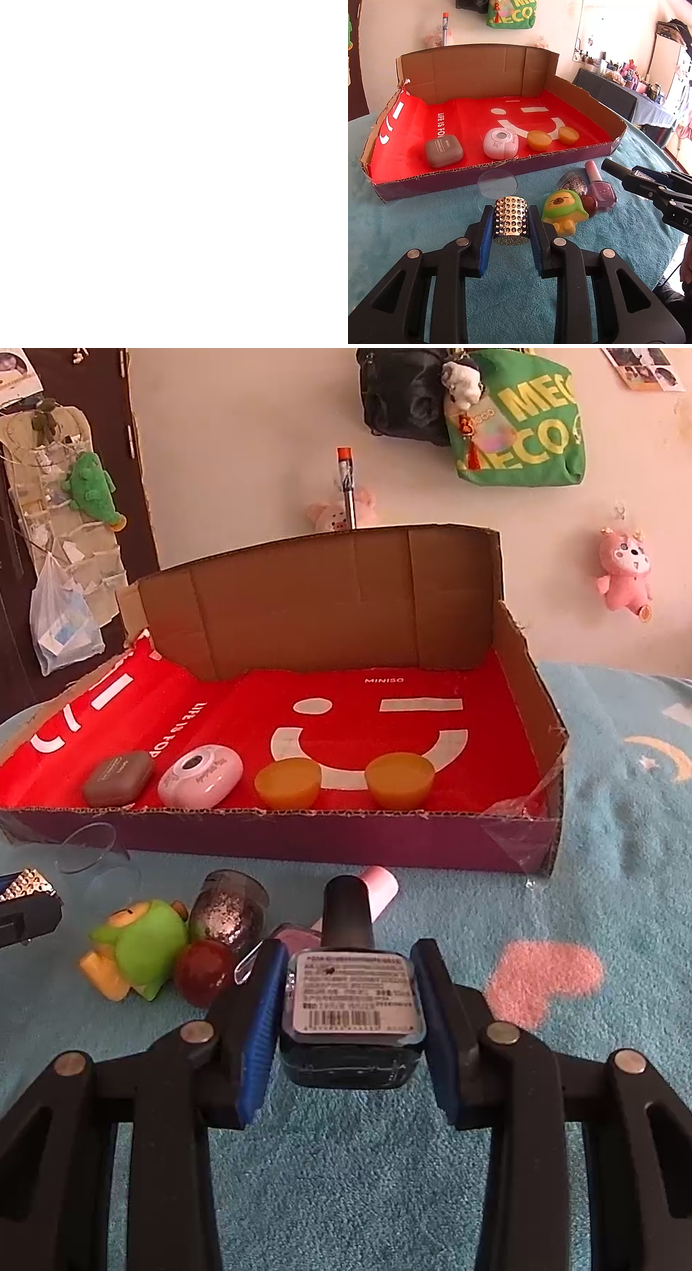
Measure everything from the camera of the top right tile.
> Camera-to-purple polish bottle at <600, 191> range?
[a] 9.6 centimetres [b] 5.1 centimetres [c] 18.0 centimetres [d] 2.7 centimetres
c
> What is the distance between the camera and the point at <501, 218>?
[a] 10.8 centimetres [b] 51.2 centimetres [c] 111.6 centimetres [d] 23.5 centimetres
a
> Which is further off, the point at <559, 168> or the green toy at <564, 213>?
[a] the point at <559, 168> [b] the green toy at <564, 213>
a
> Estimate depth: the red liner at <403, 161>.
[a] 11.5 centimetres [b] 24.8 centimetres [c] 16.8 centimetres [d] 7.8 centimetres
c
